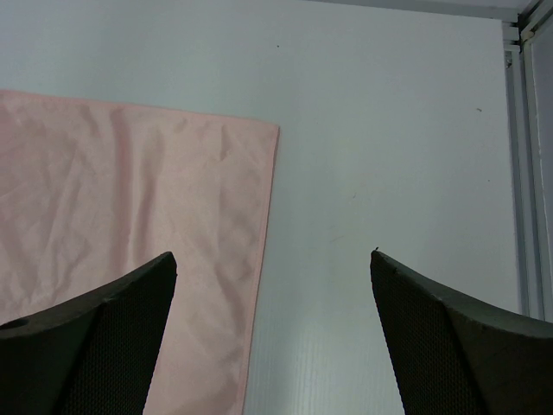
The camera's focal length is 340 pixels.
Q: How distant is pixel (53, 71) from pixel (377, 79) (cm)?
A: About 40.0 cm.
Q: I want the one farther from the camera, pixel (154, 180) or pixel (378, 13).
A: Pixel (378, 13).
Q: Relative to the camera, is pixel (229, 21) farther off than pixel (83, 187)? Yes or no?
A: Yes.
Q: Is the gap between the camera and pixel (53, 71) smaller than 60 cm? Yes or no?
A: Yes.
